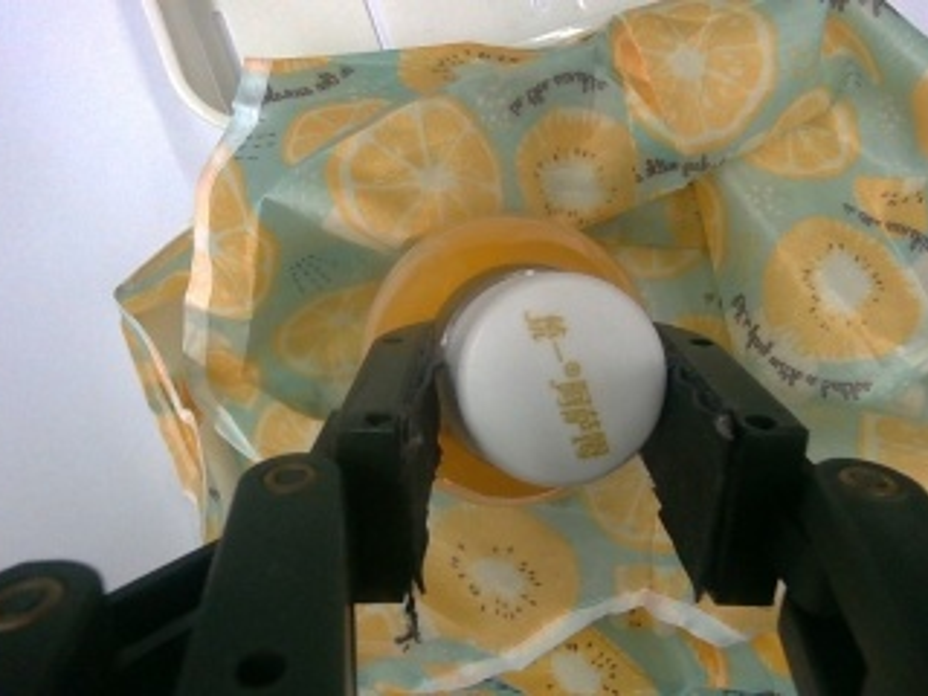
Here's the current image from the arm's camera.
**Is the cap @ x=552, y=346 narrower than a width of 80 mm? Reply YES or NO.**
YES

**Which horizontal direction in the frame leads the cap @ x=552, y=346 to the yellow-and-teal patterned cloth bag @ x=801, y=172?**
right

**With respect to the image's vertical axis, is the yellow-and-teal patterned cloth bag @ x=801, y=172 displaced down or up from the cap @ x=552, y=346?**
up

